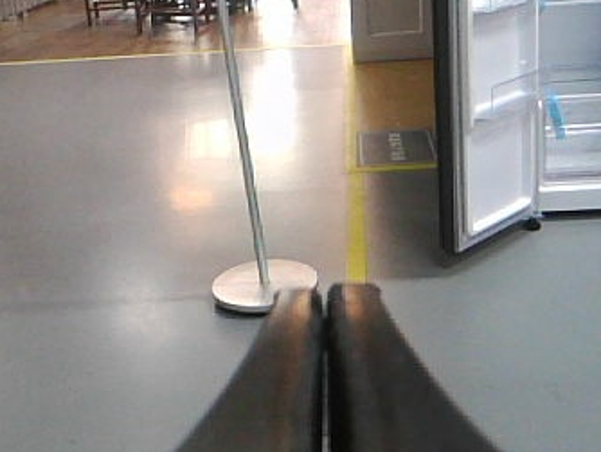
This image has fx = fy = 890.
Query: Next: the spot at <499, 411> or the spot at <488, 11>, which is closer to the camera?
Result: the spot at <499, 411>
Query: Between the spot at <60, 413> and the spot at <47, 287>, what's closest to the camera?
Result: the spot at <60, 413>
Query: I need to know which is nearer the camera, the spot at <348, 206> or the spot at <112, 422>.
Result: the spot at <112, 422>
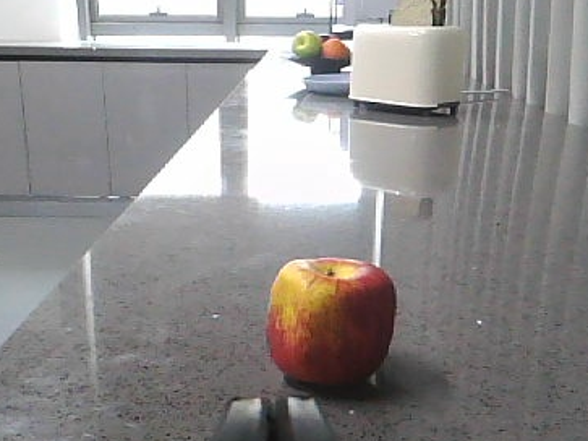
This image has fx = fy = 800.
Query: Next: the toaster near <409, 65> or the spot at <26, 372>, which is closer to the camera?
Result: the spot at <26, 372>
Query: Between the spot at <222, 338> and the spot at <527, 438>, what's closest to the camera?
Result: the spot at <527, 438>
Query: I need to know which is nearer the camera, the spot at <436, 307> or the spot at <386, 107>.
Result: the spot at <436, 307>
